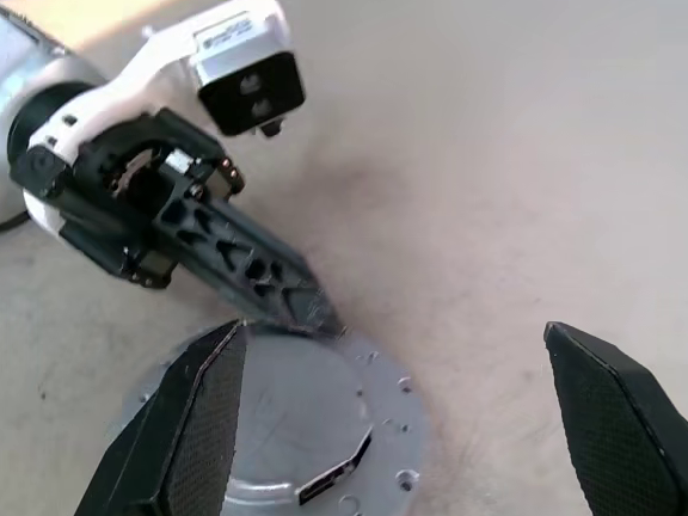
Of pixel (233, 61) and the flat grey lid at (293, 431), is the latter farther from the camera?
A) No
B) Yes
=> A) No
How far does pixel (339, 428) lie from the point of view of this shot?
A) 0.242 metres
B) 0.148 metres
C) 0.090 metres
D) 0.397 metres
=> B) 0.148 metres
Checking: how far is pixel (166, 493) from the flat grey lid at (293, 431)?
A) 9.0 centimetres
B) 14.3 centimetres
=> A) 9.0 centimetres
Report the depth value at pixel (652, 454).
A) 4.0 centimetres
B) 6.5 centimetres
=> B) 6.5 centimetres
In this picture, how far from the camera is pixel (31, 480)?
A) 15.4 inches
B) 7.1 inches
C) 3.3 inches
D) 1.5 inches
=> B) 7.1 inches
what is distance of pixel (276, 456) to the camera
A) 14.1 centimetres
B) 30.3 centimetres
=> A) 14.1 centimetres
